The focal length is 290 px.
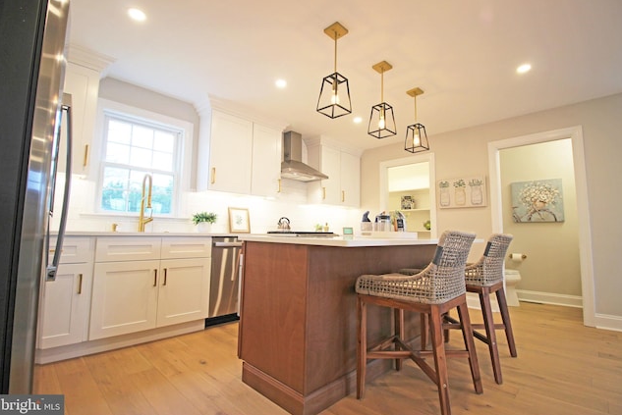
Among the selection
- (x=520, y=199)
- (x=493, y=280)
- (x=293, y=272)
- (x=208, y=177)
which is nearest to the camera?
(x=293, y=272)

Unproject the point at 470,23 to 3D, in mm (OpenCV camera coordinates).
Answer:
(1173, -1361, 2163)

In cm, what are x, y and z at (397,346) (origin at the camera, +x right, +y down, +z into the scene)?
(59, 96, 201)

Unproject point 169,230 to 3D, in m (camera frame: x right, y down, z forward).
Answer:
(-1.60, 0.26, 3.30)

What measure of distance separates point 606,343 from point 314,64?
3639mm

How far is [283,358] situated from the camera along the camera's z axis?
5.29ft

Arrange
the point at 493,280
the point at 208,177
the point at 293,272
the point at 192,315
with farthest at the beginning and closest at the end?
1. the point at 208,177
2. the point at 192,315
3. the point at 493,280
4. the point at 293,272

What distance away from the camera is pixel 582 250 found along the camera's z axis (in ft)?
10.8

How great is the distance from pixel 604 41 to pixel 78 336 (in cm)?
470

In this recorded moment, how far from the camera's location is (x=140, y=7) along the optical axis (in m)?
2.06

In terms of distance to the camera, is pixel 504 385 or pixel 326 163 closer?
pixel 504 385

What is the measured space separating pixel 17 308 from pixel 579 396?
8.64 ft

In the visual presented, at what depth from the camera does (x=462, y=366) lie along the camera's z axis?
2.11 m

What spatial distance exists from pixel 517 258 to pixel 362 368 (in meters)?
4.00

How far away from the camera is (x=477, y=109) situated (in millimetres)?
3649

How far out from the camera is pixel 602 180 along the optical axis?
3.24 meters

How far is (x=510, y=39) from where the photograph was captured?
2.33m

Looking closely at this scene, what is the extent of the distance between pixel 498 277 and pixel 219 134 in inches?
124

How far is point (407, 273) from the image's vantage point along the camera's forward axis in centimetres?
207

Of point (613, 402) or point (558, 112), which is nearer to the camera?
point (613, 402)

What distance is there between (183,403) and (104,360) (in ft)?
3.26

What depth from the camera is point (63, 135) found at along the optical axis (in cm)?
248

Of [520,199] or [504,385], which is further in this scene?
[520,199]
